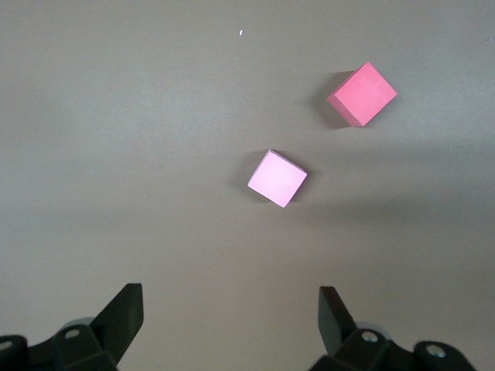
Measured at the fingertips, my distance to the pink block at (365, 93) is 34.6 centimeters.
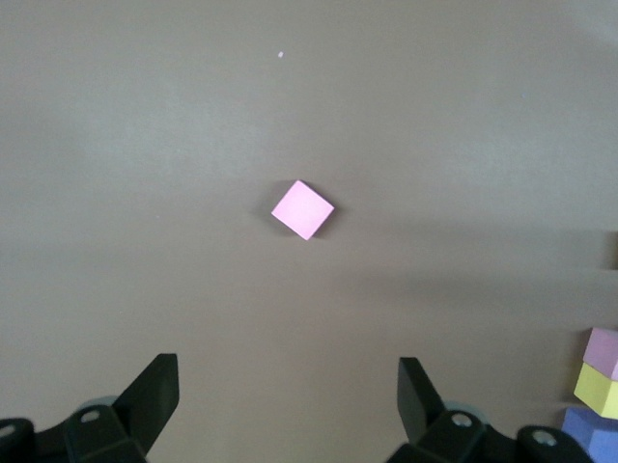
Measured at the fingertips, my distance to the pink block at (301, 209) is 36.8 centimeters.
